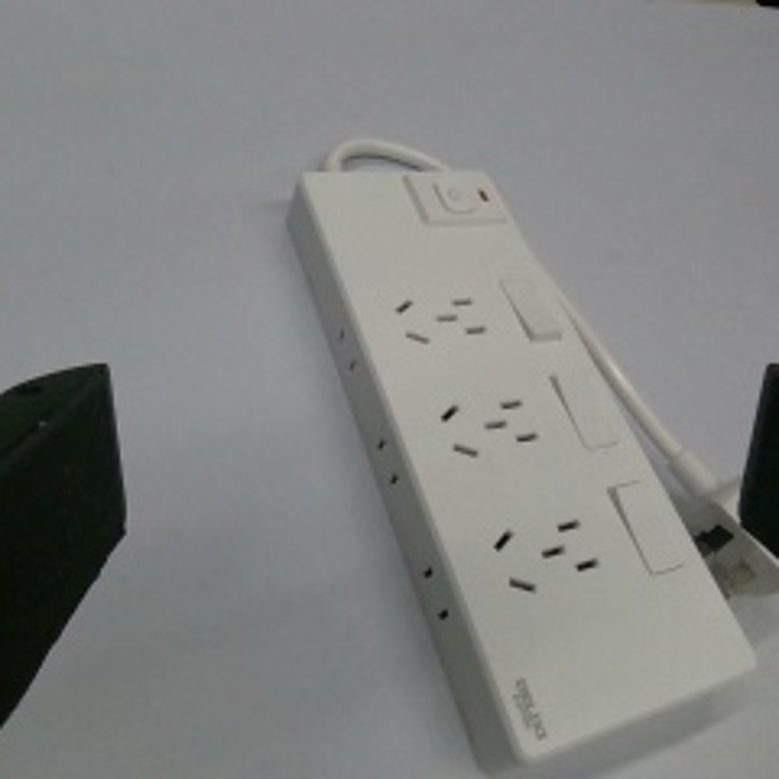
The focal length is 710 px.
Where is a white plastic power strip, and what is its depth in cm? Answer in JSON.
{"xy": [511, 439], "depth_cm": 22.6}
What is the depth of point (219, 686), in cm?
18.6
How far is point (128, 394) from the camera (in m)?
0.226
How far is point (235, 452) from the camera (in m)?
0.225
